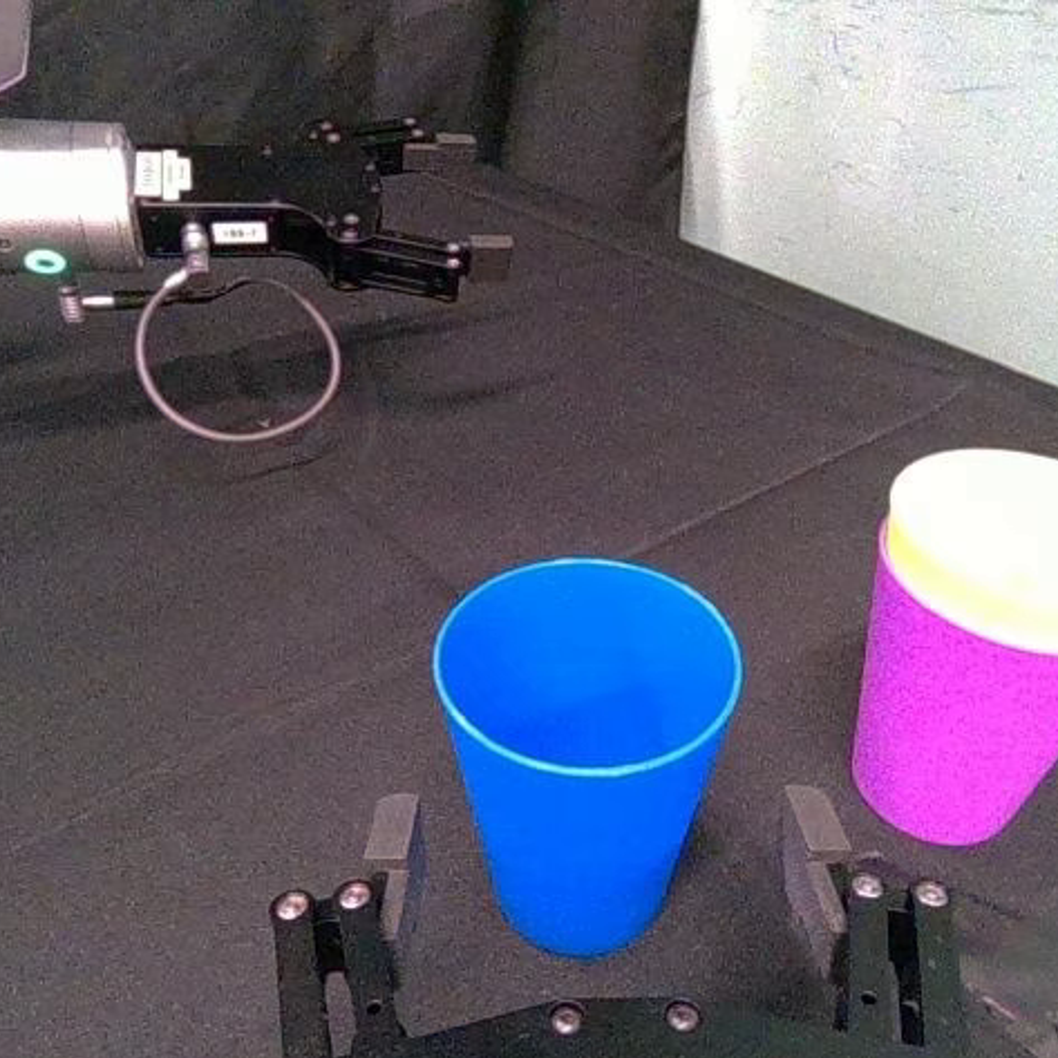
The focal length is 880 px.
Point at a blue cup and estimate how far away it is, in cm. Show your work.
Location: (589, 672)
Endpoints: (556, 559), (657, 912)
Size in the image = √((657 - 556)² + (912 - 559)²) = 367 px
Real size ≈ 8.9 cm
Distance = focal length × real size / size in the image = 880 × 8.9 / 367 = 21.3 cm
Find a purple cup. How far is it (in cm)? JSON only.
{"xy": [971, 716], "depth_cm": 20.2}
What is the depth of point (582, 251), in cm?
63.4
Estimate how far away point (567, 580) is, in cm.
21.0
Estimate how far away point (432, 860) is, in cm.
23.8
